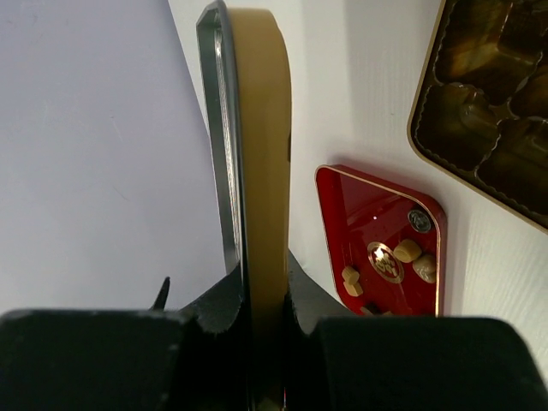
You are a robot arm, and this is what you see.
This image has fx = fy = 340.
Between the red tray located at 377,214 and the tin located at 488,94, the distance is 0.20 m.
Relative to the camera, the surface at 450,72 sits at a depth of 0.18 m.
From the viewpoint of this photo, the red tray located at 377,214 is 0.36 m away.
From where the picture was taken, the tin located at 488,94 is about 0.17 m away.
